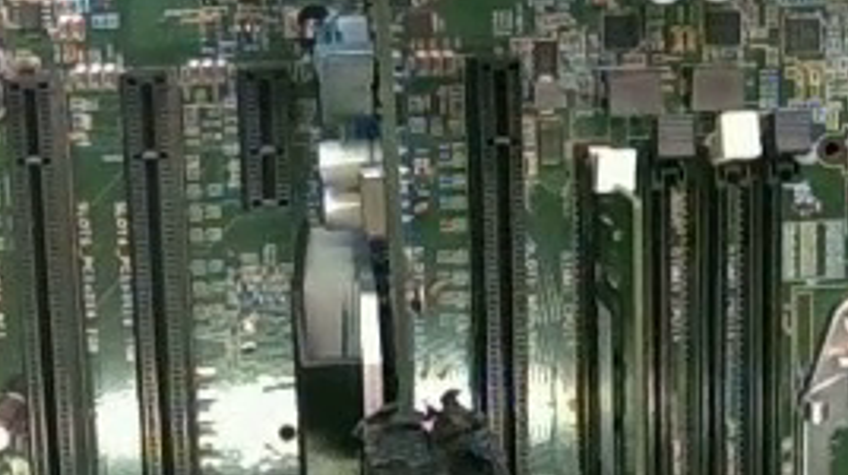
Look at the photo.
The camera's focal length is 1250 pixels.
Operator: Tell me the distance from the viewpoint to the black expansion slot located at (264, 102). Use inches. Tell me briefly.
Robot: The camera is 8.8 inches from the black expansion slot located at (264, 102).
